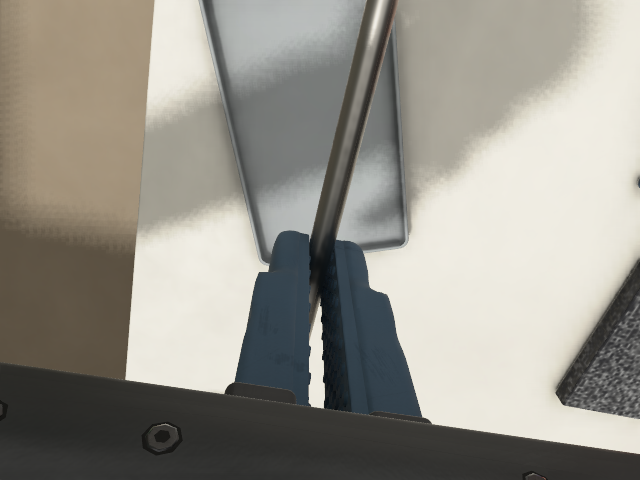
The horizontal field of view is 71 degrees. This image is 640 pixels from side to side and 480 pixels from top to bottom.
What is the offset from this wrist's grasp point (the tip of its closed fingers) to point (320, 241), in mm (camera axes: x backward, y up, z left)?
(14, 7, -2)

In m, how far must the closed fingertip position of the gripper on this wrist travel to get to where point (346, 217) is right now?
0.204

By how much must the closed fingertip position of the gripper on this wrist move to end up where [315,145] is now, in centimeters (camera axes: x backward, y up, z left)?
(-17.5, 7.7, 0.2)

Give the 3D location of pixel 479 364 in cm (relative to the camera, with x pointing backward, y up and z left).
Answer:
(-42.7, -11.9, -15.2)

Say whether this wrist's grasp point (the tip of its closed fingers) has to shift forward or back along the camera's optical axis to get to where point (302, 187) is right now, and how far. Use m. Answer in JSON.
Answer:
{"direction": "forward", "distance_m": 0.190}

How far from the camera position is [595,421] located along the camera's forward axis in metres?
0.464

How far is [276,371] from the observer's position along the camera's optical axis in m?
0.087

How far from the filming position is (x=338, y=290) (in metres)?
0.121

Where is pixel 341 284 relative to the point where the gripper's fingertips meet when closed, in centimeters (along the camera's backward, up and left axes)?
(2.9, -0.5, -0.8)

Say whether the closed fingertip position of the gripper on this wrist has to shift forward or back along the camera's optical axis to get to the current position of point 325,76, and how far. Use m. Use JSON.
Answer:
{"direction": "forward", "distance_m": 0.154}

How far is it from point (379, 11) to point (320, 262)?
7.2 centimetres

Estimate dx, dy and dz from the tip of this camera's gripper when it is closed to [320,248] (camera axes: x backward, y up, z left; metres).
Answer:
(0.013, 0.005, -0.002)

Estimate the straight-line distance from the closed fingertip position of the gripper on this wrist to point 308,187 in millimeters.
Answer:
196

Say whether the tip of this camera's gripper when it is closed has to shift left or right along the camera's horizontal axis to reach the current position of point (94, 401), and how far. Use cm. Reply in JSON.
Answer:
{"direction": "left", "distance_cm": 2.7}

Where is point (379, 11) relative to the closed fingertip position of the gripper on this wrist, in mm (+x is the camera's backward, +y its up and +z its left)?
(43, 63, -16)

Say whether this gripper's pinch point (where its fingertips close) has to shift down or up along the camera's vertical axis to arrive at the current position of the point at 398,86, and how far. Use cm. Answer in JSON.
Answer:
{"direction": "up", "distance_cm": 11.0}

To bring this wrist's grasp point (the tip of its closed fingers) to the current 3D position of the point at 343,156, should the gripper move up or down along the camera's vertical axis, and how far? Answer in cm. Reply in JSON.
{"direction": "up", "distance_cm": 3.1}

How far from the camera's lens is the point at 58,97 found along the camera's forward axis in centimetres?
102.1
